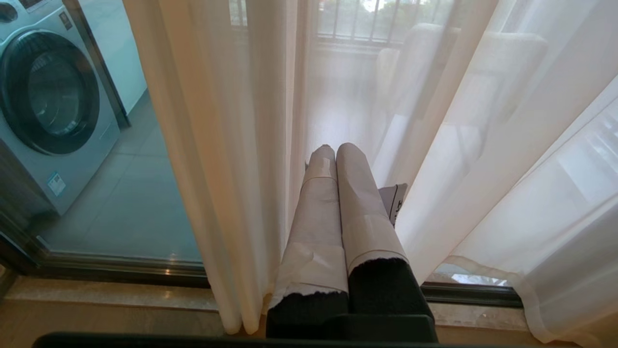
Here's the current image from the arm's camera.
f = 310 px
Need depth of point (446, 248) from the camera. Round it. 76cm
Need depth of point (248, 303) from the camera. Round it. 90cm
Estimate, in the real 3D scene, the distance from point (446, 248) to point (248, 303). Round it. 57cm
